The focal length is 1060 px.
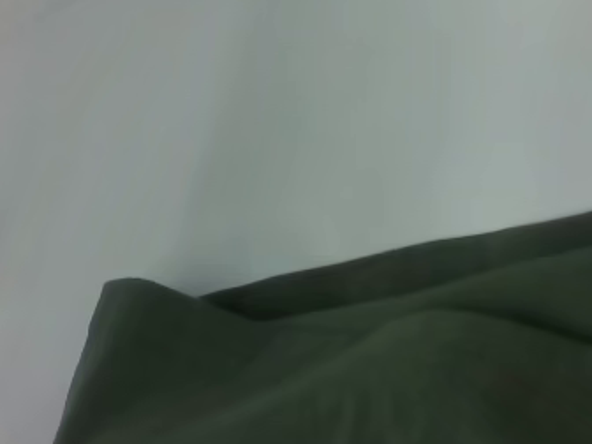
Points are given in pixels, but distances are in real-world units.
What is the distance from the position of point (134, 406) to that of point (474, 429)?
5.23 inches

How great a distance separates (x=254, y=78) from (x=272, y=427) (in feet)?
0.668

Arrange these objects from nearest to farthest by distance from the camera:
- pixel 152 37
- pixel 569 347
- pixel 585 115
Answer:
1. pixel 569 347
2. pixel 585 115
3. pixel 152 37

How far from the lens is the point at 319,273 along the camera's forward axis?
0.343 meters

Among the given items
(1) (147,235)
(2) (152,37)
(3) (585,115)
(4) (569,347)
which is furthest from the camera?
(2) (152,37)

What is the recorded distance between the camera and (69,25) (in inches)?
24.10

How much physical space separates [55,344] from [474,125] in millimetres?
225

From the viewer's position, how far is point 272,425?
0.268 metres

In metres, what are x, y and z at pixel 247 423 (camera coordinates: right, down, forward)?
(-0.012, 0.052, 0.274)

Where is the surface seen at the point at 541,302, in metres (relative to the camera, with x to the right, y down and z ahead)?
(0.057, 0.019, 0.249)

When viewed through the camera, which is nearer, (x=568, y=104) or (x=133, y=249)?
(x=568, y=104)

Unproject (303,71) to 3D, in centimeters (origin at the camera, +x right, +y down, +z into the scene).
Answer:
(0.3, -5.8, 41.3)

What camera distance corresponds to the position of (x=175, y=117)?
47.4cm

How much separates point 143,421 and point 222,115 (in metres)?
0.163

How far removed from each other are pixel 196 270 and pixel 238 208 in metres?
0.029

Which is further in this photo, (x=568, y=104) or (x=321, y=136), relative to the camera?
(x=321, y=136)

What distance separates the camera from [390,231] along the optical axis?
336 mm

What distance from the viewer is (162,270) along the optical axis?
42.6cm

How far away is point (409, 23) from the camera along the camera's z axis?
14.79 inches

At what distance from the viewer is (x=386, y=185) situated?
347 mm

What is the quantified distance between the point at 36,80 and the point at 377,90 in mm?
305

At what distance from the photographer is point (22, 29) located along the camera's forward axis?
0.672 m

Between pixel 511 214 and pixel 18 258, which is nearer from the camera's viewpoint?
pixel 511 214
